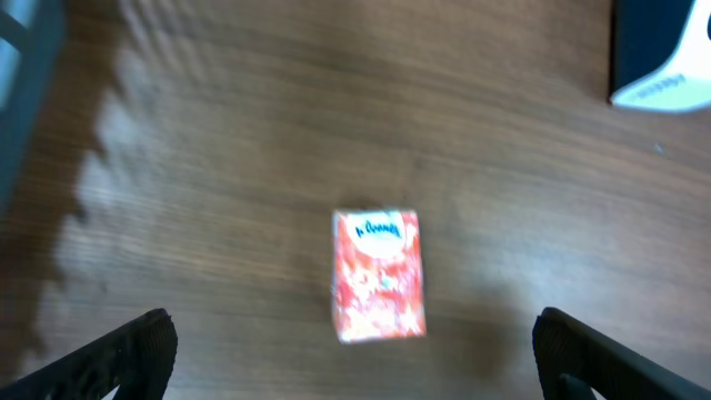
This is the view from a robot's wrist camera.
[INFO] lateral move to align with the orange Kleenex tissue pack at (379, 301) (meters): right 0.014
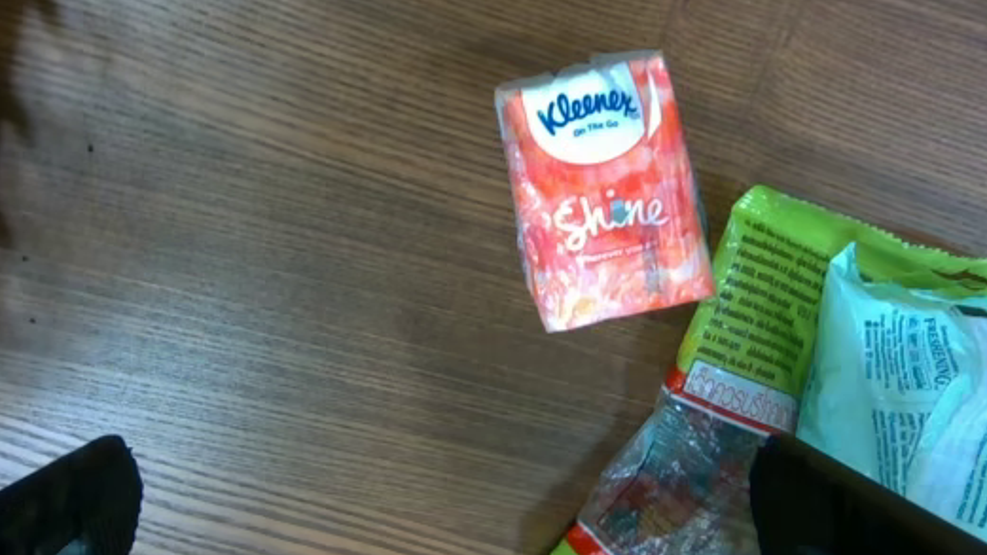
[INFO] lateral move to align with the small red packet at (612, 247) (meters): right 0.048
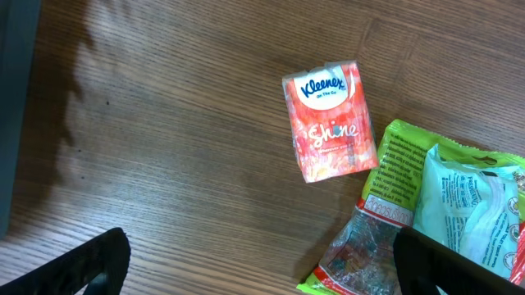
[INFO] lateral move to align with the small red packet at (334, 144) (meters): right 0.048
